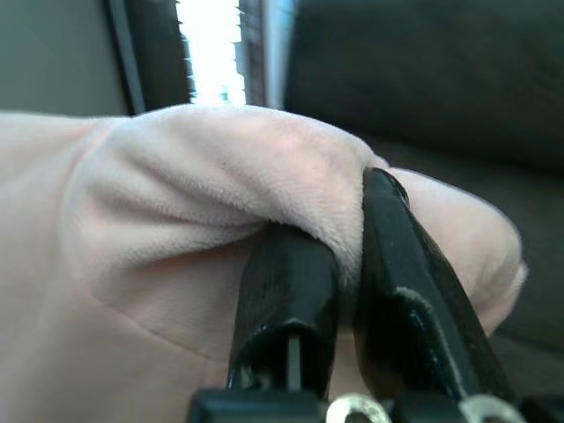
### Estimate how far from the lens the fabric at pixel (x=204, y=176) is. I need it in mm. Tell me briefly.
Looks like 69 mm.

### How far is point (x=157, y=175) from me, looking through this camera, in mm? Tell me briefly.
Roughly 76 mm from the viewpoint.

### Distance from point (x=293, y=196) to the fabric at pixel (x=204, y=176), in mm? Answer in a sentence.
They're about 19 mm apart.

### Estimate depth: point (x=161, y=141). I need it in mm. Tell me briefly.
Approximately 77 mm.

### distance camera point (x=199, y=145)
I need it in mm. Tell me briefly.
Maybe 72 mm.

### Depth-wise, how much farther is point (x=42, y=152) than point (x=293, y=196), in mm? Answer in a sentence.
That's about 53 mm.

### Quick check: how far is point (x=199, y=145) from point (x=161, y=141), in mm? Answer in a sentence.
The distance is about 11 mm.

